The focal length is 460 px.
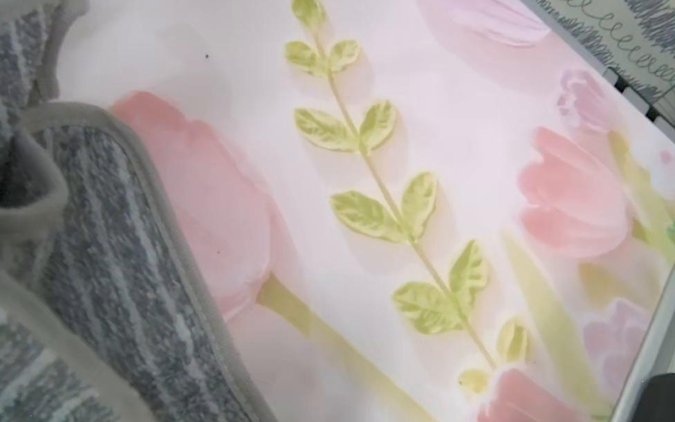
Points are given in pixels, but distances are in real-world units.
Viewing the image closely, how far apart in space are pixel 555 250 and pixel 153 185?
0.619 ft

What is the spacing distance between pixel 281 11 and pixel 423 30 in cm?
7.7

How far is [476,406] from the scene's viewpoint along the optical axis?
18.9cm

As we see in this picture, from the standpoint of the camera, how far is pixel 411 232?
0.708 feet

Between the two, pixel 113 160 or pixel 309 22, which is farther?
pixel 309 22

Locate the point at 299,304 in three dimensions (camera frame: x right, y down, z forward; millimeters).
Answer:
(-14, 37, 194)

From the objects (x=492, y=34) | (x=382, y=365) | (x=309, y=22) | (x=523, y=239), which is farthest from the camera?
(x=492, y=34)

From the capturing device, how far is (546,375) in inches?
7.84

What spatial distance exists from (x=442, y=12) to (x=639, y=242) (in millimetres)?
167

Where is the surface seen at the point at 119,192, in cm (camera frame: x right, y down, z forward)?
(-8.3, -0.5, 19.9)

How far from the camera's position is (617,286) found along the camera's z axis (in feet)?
0.738

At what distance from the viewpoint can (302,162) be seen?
0.220 metres

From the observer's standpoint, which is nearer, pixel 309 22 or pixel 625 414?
pixel 625 414

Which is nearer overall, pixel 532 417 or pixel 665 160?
pixel 532 417

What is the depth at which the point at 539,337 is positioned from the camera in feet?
0.675

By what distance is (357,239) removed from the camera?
0.688 ft

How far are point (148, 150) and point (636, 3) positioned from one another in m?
0.326

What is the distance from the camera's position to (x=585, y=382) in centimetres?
20.1

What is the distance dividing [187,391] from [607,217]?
0.223 meters

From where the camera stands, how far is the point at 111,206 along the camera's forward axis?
0.641 ft

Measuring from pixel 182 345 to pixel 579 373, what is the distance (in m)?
0.176

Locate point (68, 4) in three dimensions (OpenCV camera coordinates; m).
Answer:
(-0.111, -0.080, 0.225)

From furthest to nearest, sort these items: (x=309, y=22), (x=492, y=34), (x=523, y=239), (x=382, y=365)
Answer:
1. (x=492, y=34)
2. (x=309, y=22)
3. (x=523, y=239)
4. (x=382, y=365)
